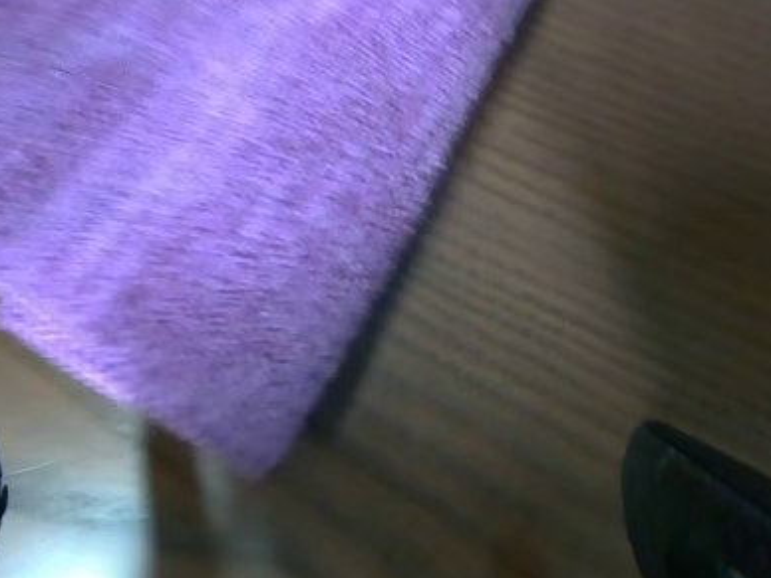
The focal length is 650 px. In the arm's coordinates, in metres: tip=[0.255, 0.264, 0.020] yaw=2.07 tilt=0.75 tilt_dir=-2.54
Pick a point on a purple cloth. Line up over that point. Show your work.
Purple cloth: at (138, 82)
Going straight down, the gripper lands at: (317, 471)
Gap right in the image ≈ -0.039 m
Gap up in the image ≈ 0.081 m
Image right, in the arm's axes = (cos(yaw), sin(yaw)) = (cos(2.07), sin(2.07)) = (-0.479, 0.878)
Image up, in the arm's axes = (-sin(yaw), cos(yaw)) = (-0.878, -0.479)
Move = gap right × image right + gap up × image up = -0.039 × (-0.479, 0.878) + 0.081 × (-0.878, -0.479) = (-0.052, -0.073) m
Target = tip + move = (0.255, 0.264) + (-0.052, -0.073) = (0.203, 0.191) m
Length of the move = √((-0.052)² + (-0.073)²) = 0.090 m
Lined up already (within 0.02 m)? 0.090 ≥ 0.02, so no
